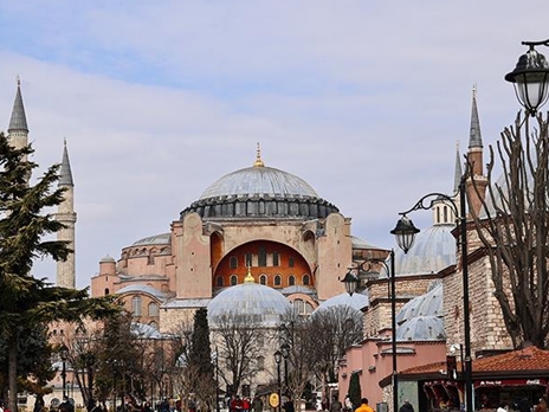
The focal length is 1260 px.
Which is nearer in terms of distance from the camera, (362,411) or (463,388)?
(362,411)

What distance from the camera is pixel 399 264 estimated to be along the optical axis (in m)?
67.1

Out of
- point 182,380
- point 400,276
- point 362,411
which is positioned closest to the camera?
point 362,411

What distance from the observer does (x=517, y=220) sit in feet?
113

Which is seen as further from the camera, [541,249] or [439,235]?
[439,235]

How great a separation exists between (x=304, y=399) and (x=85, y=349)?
13.4 metres

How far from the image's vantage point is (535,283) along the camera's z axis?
1369 inches

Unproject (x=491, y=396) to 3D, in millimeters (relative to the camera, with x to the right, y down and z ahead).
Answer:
(5620, 4920, 32711)

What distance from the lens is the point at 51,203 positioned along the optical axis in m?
30.4

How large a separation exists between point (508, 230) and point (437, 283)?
2654cm

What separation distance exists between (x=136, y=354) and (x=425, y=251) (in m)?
16.1

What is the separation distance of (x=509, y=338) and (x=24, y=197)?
732 inches

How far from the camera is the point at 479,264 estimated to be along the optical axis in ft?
141

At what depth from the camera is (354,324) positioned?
79.3m

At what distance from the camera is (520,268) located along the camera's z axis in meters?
34.4

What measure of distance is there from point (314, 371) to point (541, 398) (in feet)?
146

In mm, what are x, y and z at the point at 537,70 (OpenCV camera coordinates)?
(2284, -1175, 11053)

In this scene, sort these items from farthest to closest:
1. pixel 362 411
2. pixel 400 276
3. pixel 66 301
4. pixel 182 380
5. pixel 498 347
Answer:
pixel 400 276
pixel 182 380
pixel 498 347
pixel 66 301
pixel 362 411

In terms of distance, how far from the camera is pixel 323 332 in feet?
254

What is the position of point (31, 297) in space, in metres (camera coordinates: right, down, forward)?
(-5.81, 2.19, 29.87)

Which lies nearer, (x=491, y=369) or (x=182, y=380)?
(x=491, y=369)

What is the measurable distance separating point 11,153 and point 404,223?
1277 cm

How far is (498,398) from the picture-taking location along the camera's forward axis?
32748 millimetres
